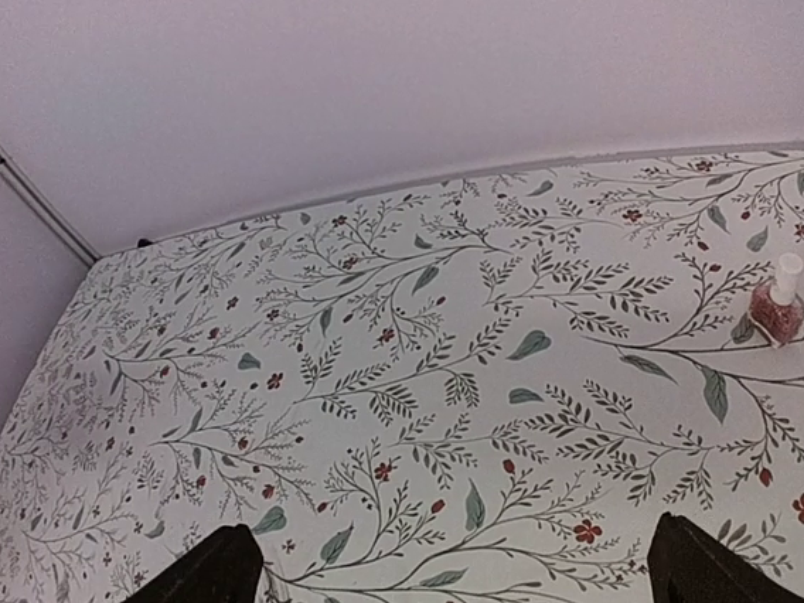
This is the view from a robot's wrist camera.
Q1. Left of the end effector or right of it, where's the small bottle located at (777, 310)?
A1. right

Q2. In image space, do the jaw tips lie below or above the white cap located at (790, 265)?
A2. below

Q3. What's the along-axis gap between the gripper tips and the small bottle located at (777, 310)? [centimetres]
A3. 15 centimetres

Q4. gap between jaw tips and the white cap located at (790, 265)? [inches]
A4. 10 inches

